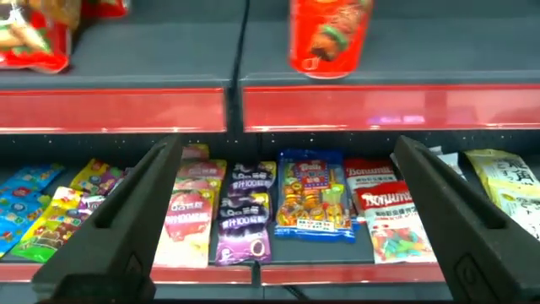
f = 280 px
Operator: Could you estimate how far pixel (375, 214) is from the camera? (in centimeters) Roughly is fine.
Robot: 58 cm
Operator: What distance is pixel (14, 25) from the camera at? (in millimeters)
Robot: 254 mm
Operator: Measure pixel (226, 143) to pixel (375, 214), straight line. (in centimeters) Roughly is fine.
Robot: 38 cm
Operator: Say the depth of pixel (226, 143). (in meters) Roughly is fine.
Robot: 0.70 m
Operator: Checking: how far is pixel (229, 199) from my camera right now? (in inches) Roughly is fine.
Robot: 25 in
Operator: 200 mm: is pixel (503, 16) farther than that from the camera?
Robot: yes
